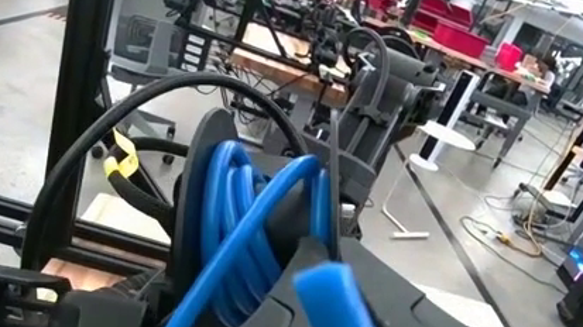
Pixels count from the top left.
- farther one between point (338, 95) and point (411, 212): point (411, 212)
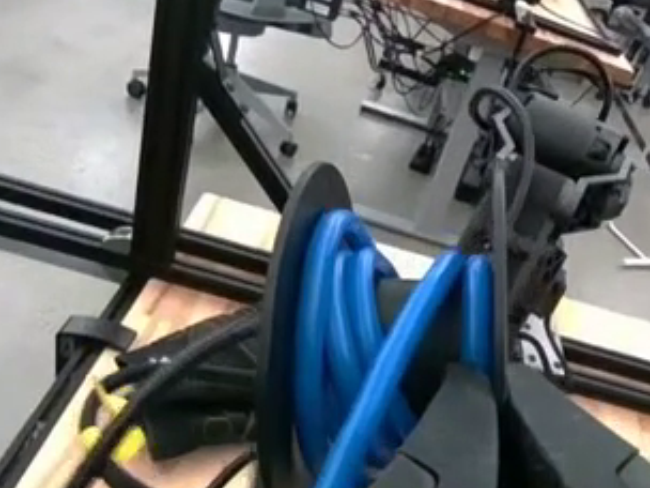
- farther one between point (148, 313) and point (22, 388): point (22, 388)
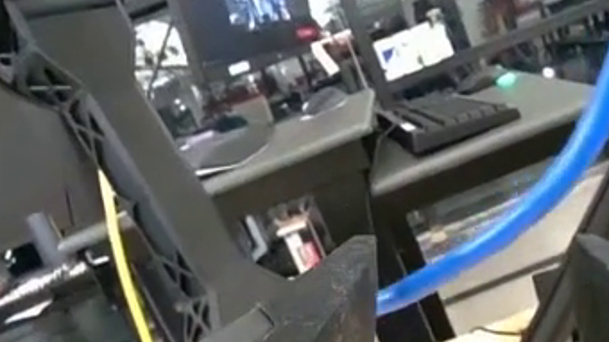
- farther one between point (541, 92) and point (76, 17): point (541, 92)
